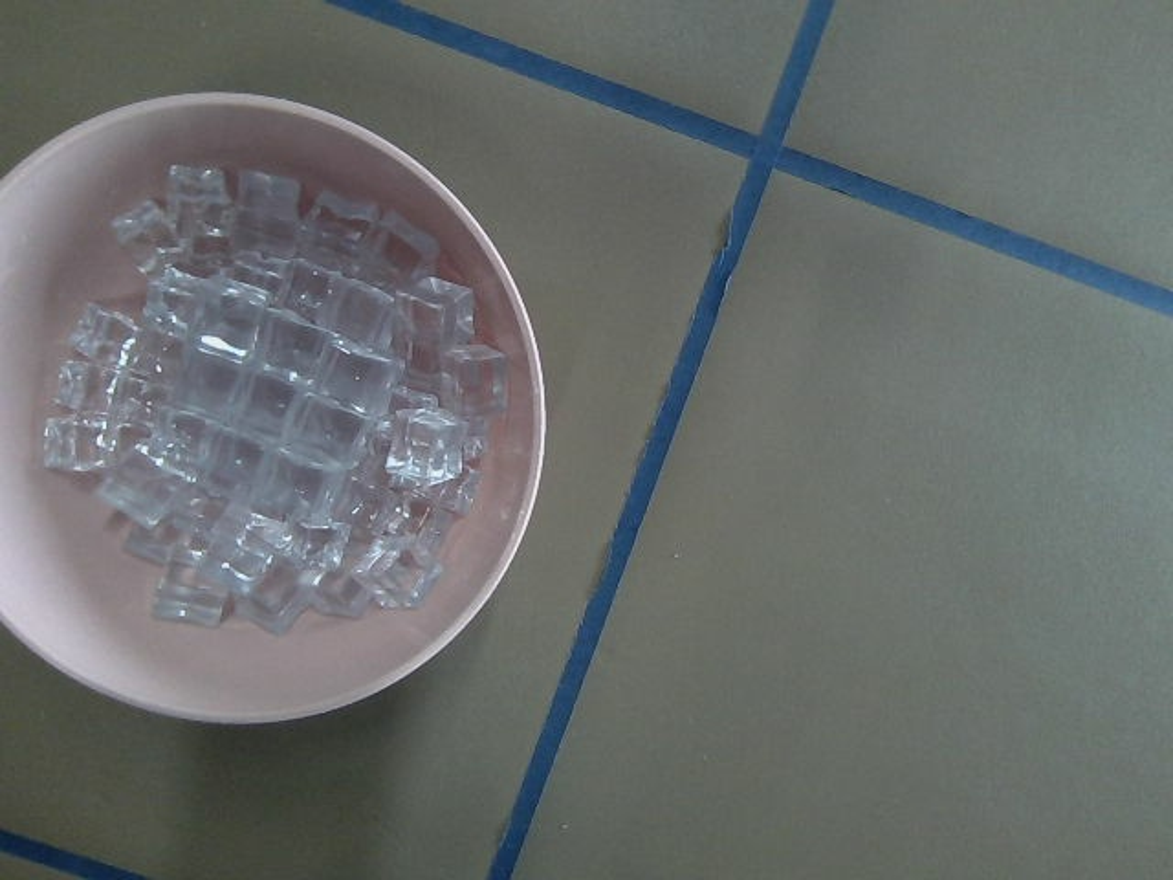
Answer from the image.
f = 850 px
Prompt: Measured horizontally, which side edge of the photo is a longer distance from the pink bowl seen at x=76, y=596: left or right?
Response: Right

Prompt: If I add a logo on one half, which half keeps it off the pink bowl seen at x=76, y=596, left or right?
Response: Right

